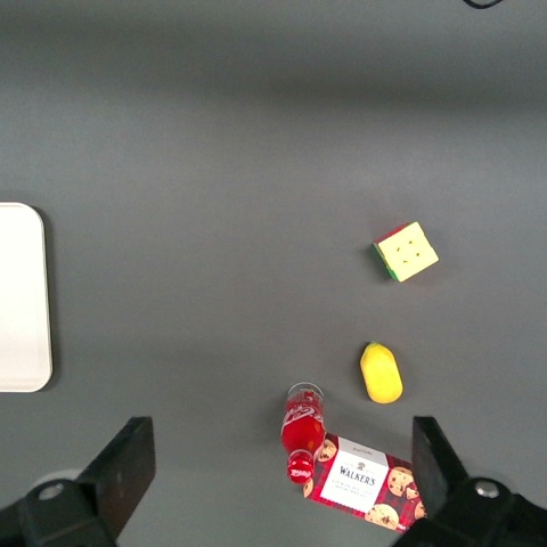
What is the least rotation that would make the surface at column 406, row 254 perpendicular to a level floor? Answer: 88°
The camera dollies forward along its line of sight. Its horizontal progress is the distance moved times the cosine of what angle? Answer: 83°
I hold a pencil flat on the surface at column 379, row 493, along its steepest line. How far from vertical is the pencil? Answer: 89°
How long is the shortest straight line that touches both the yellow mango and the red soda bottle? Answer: 5.9 centimetres
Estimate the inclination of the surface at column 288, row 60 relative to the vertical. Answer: 90°
